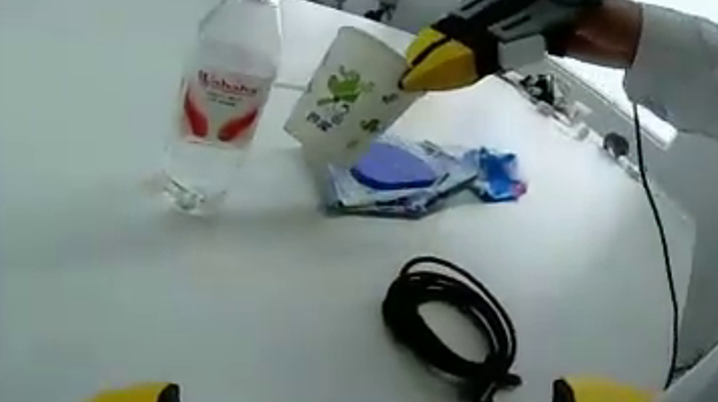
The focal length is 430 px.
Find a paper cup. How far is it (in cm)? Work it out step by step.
Pixel: (350, 102)
Endpoints: (320, 161), (389, 46)
Apparent size = √((389 − 320)² + (161 − 46)²) = 134 px
Physical size ≈ 8.7 cm
Distance = focal length × physical size ÷ apparent size = 430 × 8.7 ÷ 134 = 27.9 cm
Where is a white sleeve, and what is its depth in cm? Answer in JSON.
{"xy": [710, 97], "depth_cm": 26.2}
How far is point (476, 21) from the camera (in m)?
0.27
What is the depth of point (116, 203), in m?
0.25
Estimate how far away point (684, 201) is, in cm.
190.5
